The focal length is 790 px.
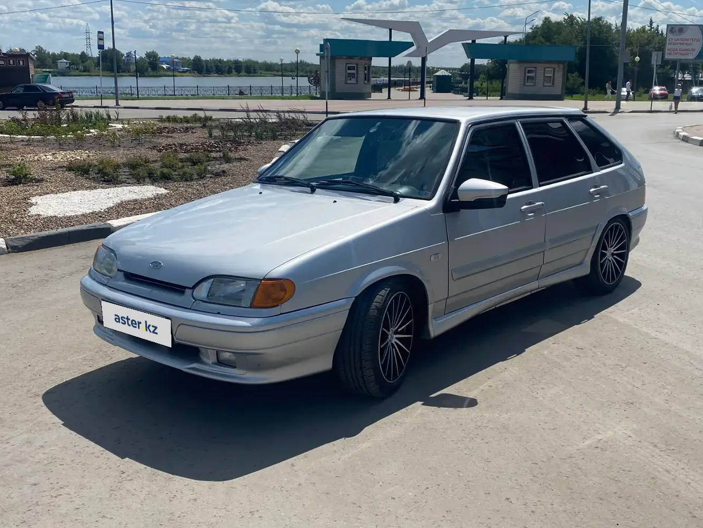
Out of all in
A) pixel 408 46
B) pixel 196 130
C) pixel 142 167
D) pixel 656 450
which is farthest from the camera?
pixel 408 46

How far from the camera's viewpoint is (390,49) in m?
54.6

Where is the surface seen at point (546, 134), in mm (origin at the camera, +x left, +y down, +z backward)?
(-1449, -961, -5777)

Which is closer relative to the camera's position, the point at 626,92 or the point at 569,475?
the point at 569,475

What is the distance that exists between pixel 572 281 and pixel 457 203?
2418 millimetres

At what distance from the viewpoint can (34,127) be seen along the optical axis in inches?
762

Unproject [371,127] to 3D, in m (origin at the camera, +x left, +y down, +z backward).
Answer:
(-0.14, -0.94, -5.42)

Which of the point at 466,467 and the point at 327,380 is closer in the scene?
the point at 466,467

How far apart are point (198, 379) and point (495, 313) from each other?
2.41m

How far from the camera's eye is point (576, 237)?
5821 millimetres

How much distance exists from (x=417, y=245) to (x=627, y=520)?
6.06 feet

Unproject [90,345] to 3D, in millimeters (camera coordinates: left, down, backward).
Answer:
(1745, 541, -5360)

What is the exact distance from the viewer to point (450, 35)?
174 feet

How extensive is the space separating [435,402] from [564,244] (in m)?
1.96

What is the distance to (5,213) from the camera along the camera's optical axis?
30.4 feet

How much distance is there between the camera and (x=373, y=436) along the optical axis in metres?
3.99

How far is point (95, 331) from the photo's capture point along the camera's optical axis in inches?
179

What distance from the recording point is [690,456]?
3.76 metres

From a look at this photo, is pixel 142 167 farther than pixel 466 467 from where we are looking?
Yes

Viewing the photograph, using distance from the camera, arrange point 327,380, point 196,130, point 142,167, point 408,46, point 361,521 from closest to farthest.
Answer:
point 361,521 → point 327,380 → point 142,167 → point 196,130 → point 408,46

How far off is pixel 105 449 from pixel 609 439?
2493 mm

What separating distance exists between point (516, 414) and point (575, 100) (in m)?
58.6

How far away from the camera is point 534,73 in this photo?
197 ft
